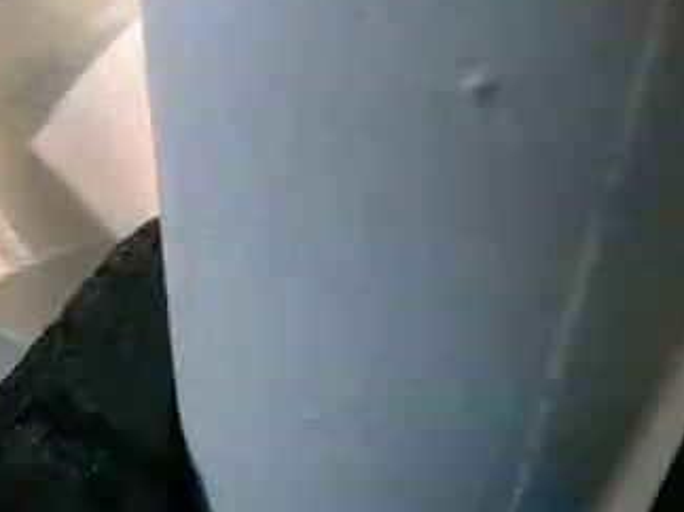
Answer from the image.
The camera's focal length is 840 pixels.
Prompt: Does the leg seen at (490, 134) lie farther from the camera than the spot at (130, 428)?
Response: No

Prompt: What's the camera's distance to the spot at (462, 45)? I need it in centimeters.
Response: 4.7 centimeters

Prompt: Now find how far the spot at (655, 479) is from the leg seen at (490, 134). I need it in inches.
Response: 1.5 inches

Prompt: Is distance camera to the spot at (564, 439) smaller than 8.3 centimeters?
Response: Yes

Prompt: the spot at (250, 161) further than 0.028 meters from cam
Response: Yes

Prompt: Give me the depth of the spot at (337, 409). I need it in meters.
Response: 0.063 meters

